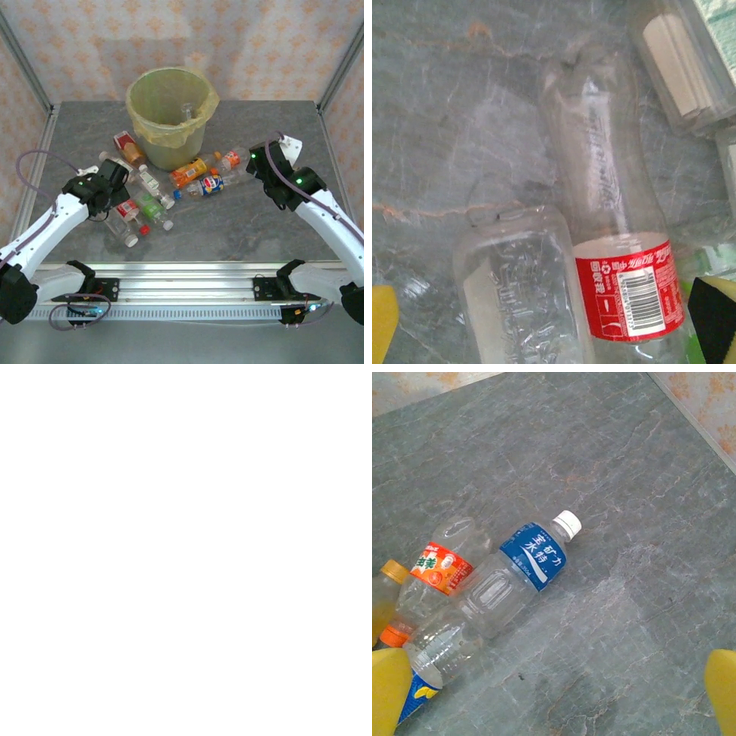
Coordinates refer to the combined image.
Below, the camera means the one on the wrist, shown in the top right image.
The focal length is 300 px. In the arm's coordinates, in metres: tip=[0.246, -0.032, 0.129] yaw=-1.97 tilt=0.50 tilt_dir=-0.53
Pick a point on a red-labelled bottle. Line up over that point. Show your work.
Red-labelled bottle: at (625, 291)
Where the gripper would land: (532, 244)
Offset right in the image ≈ 0.048 m
Offset up in the image ≈ -0.020 m
Image right, in the arm's axes = (cos(yaw), sin(yaw)) = (cos(-1.97), sin(-1.97)) = (-0.389, -0.921)
Image up, in the arm's axes = (-sin(yaw), cos(yaw)) = (0.921, -0.389)
Move = offset right · image right + offset up · image up = 0.048 · (-0.389, -0.921) + (-0.020) · (0.921, -0.389) = (-0.037, -0.036) m
Target = tip + move = (0.246, -0.032) + (-0.037, -0.036) = (0.209, -0.068) m
Length of the move = √((-0.037)² + (-0.036)²) = 0.052 m
Lined up to begin with (within 0.02 m)? 0.052 ≥ 0.02, so no
